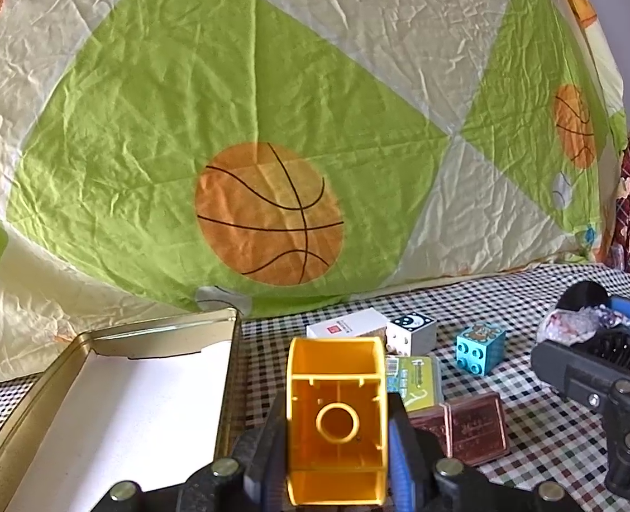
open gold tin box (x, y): (124, 409)
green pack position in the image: (417, 382)
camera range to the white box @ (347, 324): 323 millimetres
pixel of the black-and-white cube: (411, 328)
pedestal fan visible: 0
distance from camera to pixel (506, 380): 242 millimetres
